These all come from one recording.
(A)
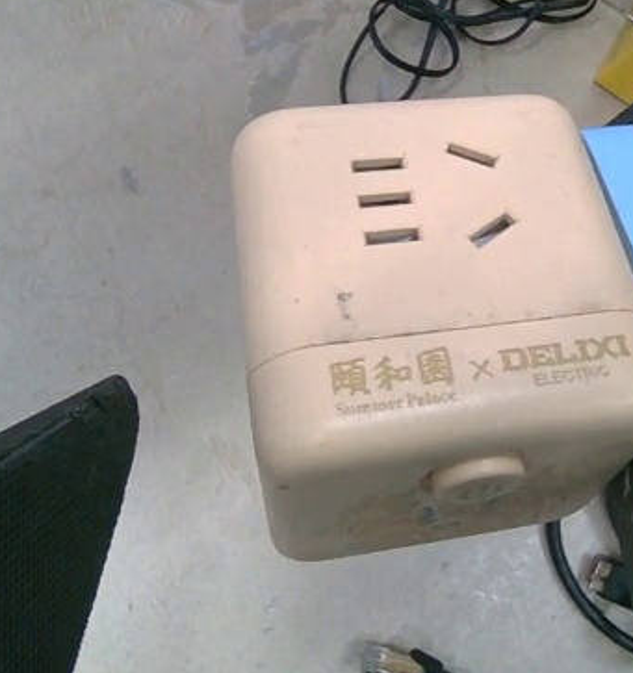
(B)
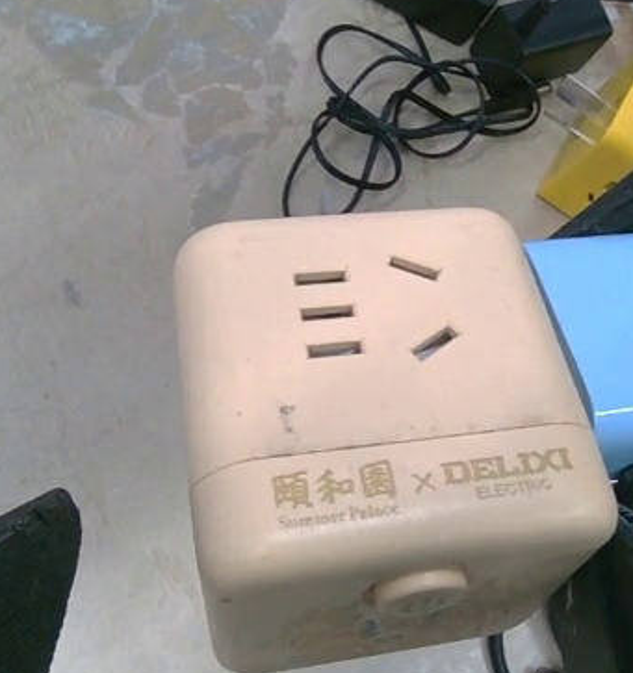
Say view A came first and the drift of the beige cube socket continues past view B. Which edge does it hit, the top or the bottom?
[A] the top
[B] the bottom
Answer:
[B] the bottom
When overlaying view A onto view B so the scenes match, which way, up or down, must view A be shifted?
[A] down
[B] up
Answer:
[A] down
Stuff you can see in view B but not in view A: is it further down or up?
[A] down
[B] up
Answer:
[B] up
